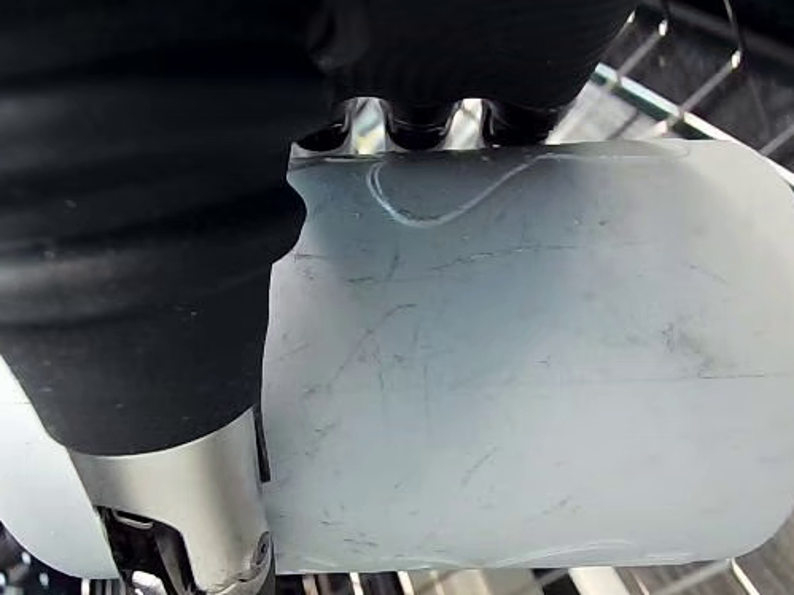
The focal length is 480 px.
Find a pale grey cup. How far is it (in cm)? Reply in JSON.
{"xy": [543, 358], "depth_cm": 8.3}
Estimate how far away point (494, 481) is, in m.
0.09
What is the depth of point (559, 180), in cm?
9.0
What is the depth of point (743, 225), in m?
0.09
